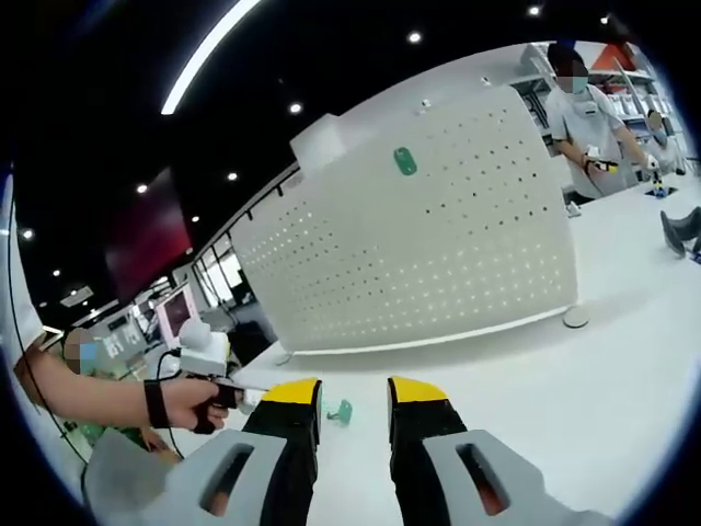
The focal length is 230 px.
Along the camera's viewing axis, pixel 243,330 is 2.555 meters out.
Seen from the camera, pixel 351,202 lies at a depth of 0.386 meters.
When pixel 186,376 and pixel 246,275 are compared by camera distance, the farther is pixel 246,275.
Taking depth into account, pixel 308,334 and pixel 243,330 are 2.422 meters apart.
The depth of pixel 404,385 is 0.096 meters.
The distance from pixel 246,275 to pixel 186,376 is 0.399 meters.
